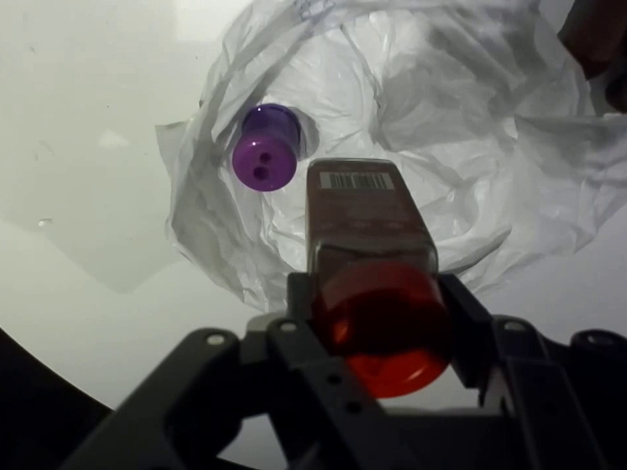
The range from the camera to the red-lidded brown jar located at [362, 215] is 17.5 centimeters.
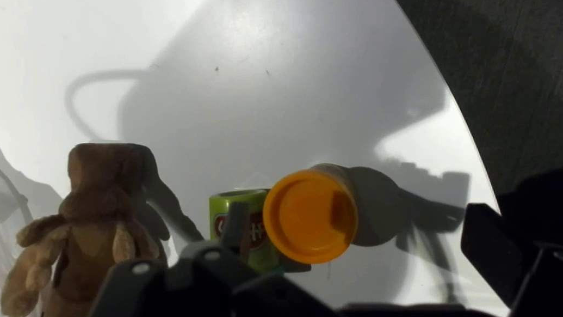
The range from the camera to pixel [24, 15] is 30.7 centimeters.
